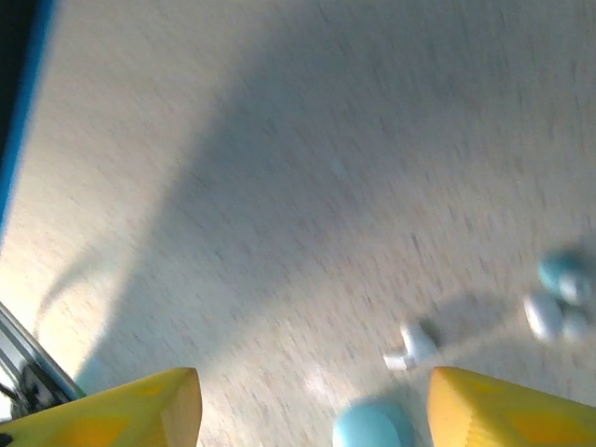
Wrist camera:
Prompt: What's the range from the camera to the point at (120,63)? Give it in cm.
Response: 43.2 centimeters.

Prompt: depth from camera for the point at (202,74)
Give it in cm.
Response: Its depth is about 35.9 centimeters.

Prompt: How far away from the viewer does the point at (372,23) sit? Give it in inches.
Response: Depth: 10.7 inches.

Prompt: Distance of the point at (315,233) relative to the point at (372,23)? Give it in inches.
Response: 5.5 inches

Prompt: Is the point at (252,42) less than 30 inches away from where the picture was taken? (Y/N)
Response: Y

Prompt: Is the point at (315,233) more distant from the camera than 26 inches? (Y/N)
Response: N

